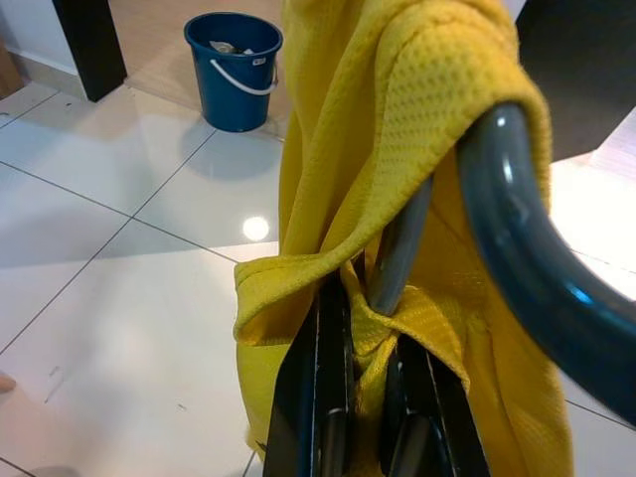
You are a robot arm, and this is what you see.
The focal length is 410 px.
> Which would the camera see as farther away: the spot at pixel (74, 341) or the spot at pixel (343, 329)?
the spot at pixel (74, 341)
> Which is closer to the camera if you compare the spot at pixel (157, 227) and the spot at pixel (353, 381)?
the spot at pixel (353, 381)
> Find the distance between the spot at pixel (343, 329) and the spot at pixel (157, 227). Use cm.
approximately 103.5 cm
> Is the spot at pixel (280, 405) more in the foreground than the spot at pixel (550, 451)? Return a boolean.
true
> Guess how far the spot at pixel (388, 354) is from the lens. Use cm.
approximately 7.4 cm
